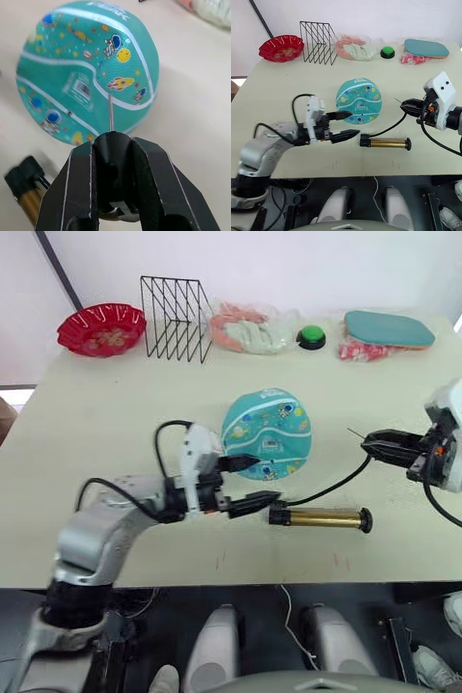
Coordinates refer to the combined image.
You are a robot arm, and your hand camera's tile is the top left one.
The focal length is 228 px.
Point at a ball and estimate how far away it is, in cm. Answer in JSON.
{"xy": [90, 71], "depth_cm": 25.3}
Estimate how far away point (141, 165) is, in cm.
8.0
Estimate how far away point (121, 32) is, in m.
0.238
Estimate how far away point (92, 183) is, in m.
0.069
